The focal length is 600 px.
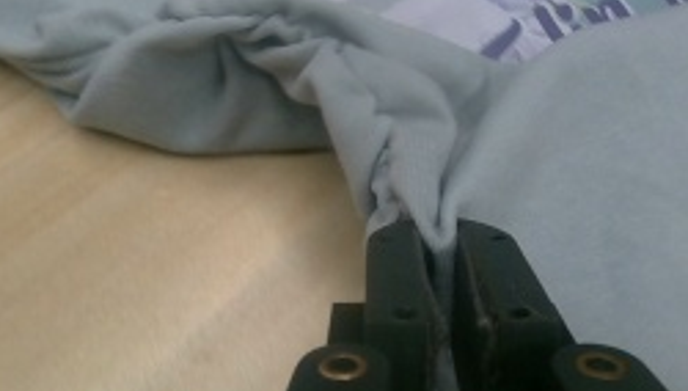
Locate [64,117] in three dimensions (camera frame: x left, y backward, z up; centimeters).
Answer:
(6.2, -13.9, 1.7)

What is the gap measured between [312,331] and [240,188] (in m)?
0.037

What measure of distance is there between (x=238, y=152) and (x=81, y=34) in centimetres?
3.7

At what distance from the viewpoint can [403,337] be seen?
7.4 centimetres

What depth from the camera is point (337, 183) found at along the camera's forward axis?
0.127 metres

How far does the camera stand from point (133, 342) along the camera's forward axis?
0.113 meters

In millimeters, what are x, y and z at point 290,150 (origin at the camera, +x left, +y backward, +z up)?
(11, -132, 10)

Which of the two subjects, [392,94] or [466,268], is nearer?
[466,268]

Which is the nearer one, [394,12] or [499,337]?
[499,337]

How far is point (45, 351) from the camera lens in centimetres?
11.0

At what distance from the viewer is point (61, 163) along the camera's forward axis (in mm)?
132

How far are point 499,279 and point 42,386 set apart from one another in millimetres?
82

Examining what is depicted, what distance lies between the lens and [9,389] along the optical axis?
106 millimetres

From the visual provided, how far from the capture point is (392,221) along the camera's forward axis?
103mm

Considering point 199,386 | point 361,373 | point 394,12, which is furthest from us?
point 394,12

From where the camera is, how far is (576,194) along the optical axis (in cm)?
12.9

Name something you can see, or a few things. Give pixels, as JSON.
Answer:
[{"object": "grey T-shirt", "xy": [672, 163]}]
